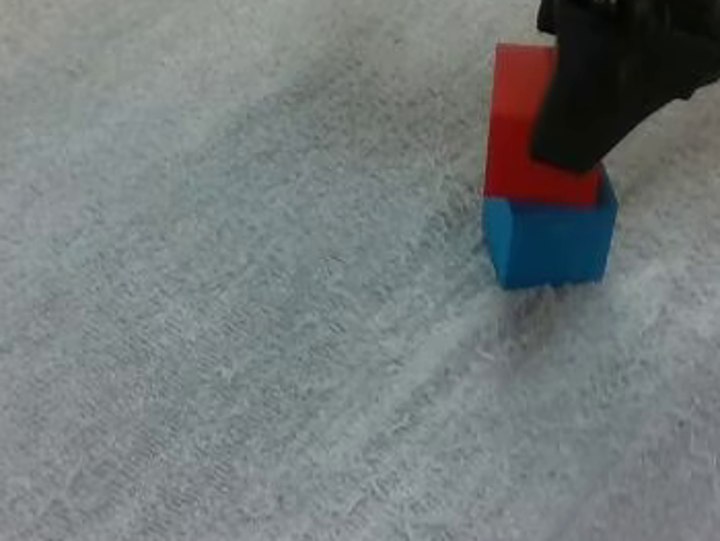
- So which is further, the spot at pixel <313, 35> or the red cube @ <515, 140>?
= spot at pixel <313, 35>
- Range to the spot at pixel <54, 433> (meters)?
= 0.406
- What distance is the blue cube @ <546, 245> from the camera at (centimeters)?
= 43.8
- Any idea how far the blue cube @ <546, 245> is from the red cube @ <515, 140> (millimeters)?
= 45
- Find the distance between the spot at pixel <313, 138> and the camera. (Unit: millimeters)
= 507
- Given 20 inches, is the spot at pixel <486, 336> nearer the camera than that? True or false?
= True.
